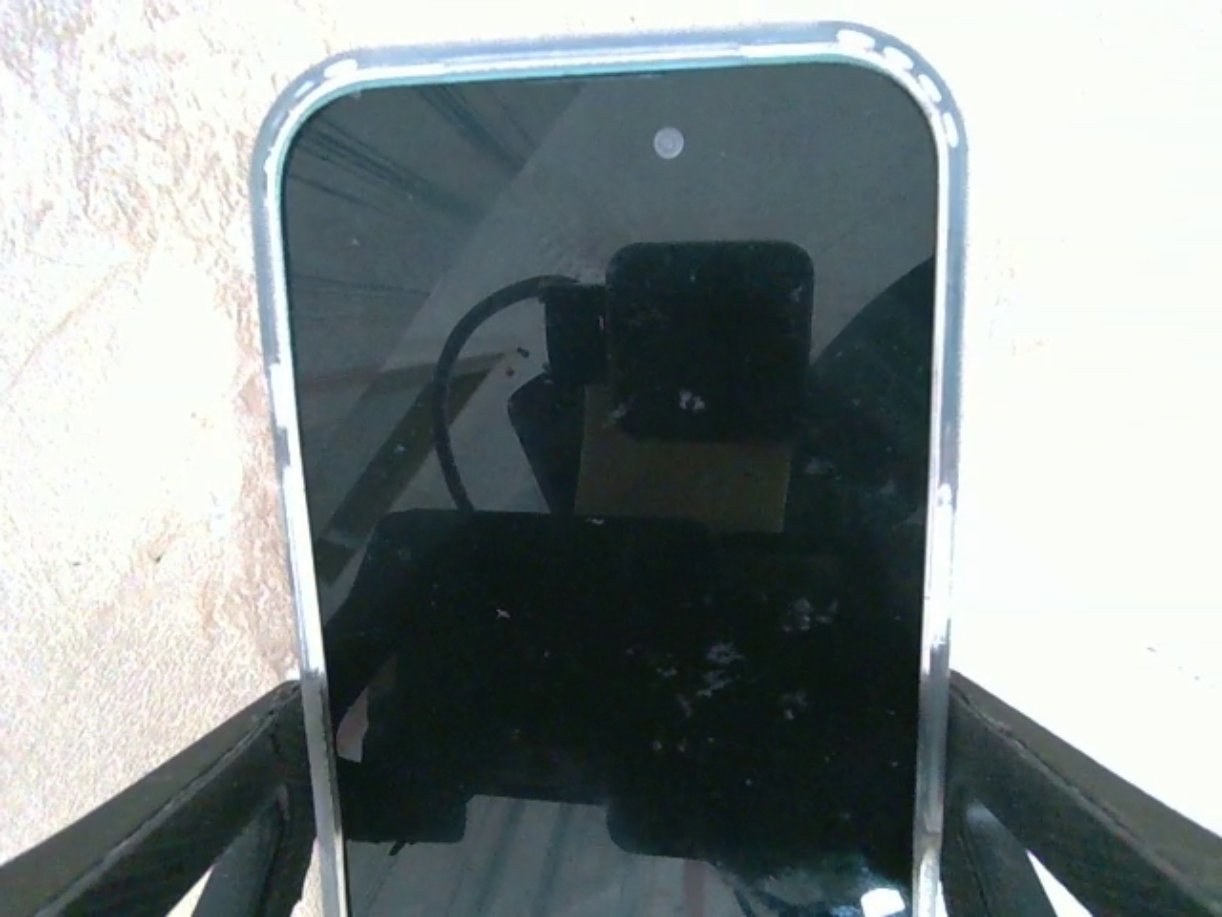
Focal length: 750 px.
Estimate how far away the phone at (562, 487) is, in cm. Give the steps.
Real size ~ 6.9 cm
Endpoints: (305, 491), (930, 483)
Size in the image = sqrt((930 - 305)**2 + (491 - 483)**2) = 625 px
Distance from the camera = focal length * real size / size in the image = 750 * 6.9 / 625 = 8.3 cm
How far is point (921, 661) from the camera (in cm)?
8.2
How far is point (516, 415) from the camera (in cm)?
8.2
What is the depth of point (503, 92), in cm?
7.7
